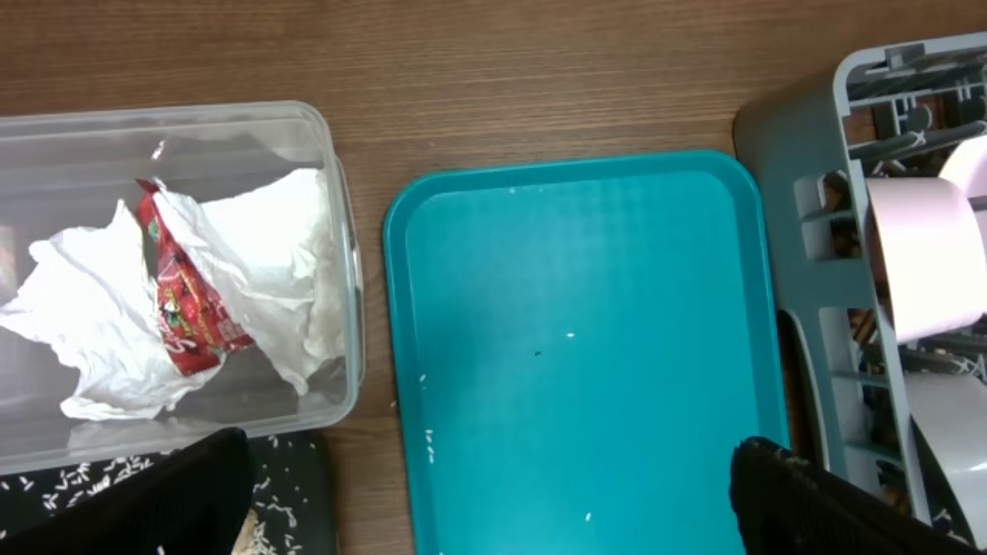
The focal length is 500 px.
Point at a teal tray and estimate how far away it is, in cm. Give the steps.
Location: (588, 364)
Edges: (396, 379), (774, 346)
Size in the image = √((774 - 396)² + (379 - 346)²) = 379 px
True size ≈ 30.4 cm
Distance from the camera = focal length × true size / size in the image = 500 × 30.4 / 379 = 40.1 cm
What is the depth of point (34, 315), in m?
0.33
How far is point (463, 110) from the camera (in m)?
0.40
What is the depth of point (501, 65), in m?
0.40
